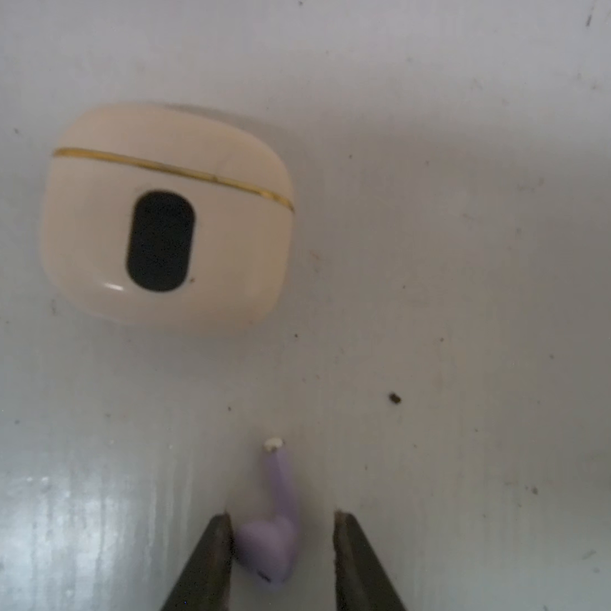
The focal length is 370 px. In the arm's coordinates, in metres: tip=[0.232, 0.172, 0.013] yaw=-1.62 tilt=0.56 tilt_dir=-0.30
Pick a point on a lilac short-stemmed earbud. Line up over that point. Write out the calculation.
Lilac short-stemmed earbud: pixel (274, 530)
Going straight down, the gripper lands at: (279, 534)
Gap right in the image ≈ -0.001 m
Gap up in the image ≈ 0.001 m
Image right, in the arm's axes = (cos(yaw), sin(yaw)) = (cos(-1.62), sin(-1.62)) = (-0.049, -0.999)
Image up, in the arm's axes = (-sin(yaw), cos(yaw)) = (0.999, -0.049)
Move = gap right × image right + gap up × image up = -0.001 × (-0.049, -0.999) + 0.001 × (0.999, -0.049) = (0.001, 0.001) m
New position = tip + move = (0.232, 0.172) + (0.001, 0.001) = (0.233, 0.173) m
Distance to move = √(0.001² + 0.001²) = 0.001 m
Lined up before the move (within 0.02 m)? 0.001 < 0.02, so yes
